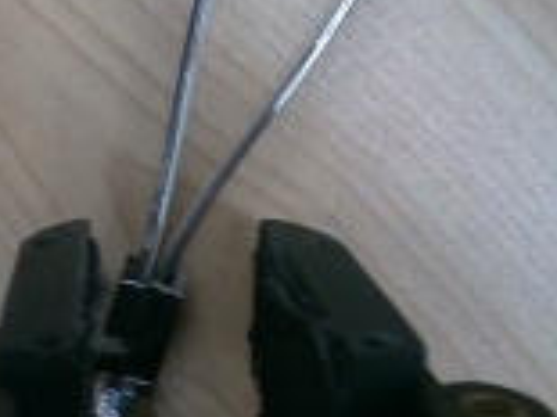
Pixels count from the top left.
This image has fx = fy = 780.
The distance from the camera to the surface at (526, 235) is 12 centimeters.
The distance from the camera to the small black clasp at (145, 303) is 9 centimeters.
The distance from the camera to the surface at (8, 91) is 11 centimeters.
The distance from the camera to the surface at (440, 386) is 8 centimeters.
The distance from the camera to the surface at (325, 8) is 12 centimeters.
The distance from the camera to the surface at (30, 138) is 11 centimeters.
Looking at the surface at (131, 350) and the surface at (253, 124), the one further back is the surface at (253, 124).
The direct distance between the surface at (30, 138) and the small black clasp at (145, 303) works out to 4 centimeters.
